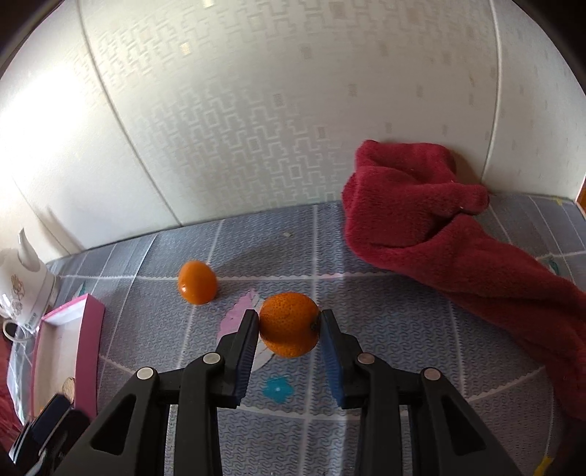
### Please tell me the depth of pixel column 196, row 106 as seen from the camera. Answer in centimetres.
15.9 cm

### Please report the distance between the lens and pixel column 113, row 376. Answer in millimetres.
149 mm

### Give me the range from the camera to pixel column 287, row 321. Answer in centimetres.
11.4 cm

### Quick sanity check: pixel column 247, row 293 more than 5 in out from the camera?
yes

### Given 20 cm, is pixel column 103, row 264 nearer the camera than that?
no

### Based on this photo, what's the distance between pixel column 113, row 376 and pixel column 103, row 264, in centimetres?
20.2 cm

